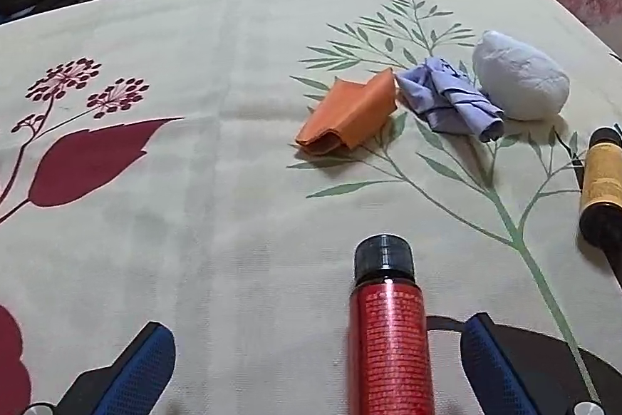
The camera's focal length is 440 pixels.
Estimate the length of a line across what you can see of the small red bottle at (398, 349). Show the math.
True size: about 2.2 cm
Opposite edges: (349, 353), (427, 348)
Size in pixels = sqrt((427 - 349)^2 + (353 - 348)^2) = 78 px
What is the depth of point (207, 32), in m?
0.288
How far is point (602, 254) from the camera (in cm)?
15.9
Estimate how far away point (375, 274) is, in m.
0.133
